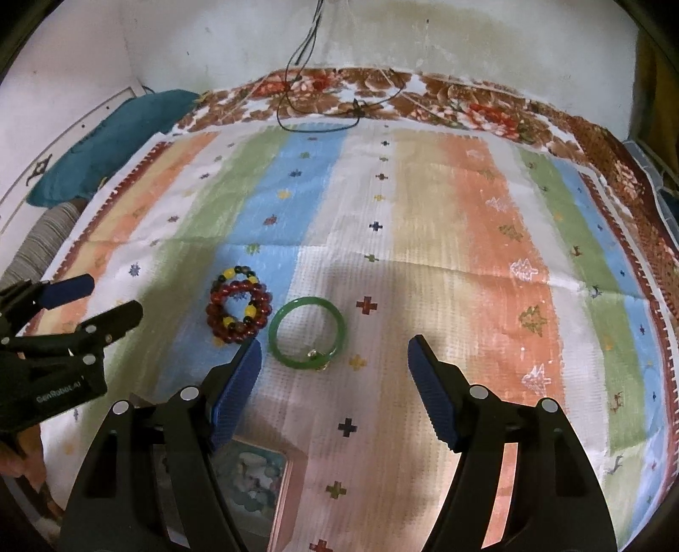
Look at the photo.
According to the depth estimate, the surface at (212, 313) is twenty-five centimetres from the camera.
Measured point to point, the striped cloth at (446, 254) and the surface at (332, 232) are fourteen centimetres apart.
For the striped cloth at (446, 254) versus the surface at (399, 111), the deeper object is the surface at (399, 111).
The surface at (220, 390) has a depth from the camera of seven centimetres.
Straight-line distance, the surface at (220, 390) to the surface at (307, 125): fifty-nine centimetres.
